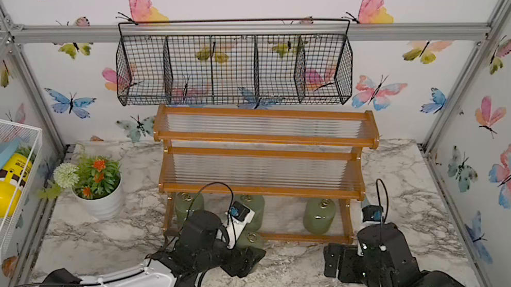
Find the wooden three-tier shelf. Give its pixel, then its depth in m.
(297, 174), 1.165 m
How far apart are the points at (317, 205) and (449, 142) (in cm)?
54.9
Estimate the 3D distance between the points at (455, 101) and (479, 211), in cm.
31.7
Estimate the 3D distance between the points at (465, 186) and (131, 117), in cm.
99.3
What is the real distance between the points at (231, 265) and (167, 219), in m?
0.30
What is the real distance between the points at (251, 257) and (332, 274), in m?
0.16
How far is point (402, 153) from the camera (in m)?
1.22
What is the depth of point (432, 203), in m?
1.10
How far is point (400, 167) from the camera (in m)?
1.19
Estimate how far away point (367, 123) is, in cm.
88.4
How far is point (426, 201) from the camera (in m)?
1.11
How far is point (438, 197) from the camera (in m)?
1.11
